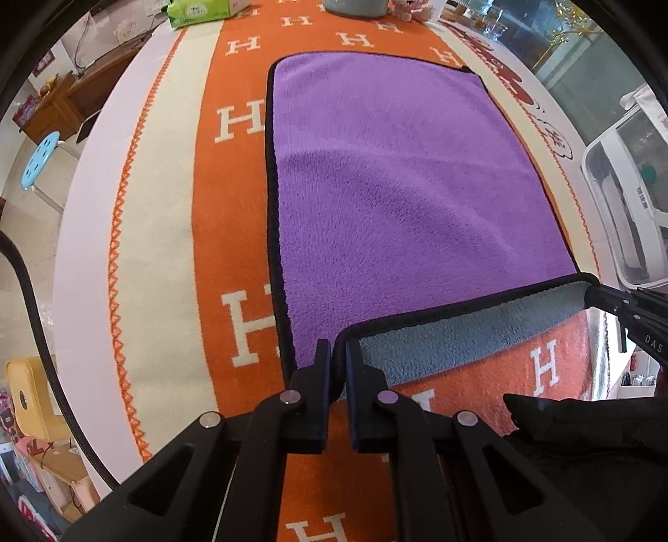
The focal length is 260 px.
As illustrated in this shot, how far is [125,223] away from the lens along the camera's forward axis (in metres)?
0.15

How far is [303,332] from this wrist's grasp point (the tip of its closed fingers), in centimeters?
2.4

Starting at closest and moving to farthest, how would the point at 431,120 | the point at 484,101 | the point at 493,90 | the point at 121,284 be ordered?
the point at 121,284
the point at 431,120
the point at 484,101
the point at 493,90

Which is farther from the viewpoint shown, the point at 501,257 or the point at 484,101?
the point at 484,101

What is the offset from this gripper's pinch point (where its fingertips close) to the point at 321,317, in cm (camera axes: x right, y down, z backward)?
(-0.6, -1.4, -2.0)

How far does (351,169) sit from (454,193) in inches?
3.39

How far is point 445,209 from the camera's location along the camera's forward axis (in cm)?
17.7

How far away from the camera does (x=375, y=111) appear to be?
0.627ft

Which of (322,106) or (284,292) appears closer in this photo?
(284,292)

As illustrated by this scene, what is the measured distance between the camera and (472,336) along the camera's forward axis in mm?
150

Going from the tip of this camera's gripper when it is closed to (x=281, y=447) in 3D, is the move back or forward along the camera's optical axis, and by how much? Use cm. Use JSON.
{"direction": "back", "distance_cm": 7.2}

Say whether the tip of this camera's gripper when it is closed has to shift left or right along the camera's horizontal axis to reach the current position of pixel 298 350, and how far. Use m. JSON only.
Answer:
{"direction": "left", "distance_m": 0.020}

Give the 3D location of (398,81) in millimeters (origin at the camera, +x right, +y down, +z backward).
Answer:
(71, -216, -207)

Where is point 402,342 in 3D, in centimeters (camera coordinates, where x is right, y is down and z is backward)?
(4.1, 3.5, -14.5)

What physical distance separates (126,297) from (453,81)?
408mm

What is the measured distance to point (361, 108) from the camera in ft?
0.62

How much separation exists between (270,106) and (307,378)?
0.22 metres

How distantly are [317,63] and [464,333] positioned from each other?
0.29m

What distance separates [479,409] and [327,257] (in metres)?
0.16

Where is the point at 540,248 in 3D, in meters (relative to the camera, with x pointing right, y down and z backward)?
(0.200, -0.033, -0.186)

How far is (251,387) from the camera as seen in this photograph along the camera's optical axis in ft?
0.47

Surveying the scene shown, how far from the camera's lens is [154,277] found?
0.15 m

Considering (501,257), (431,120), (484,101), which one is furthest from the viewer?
(484,101)

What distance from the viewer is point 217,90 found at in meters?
0.19

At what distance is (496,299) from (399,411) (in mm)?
119

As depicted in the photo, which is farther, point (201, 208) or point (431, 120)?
point (431, 120)

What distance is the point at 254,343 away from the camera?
0.15 meters
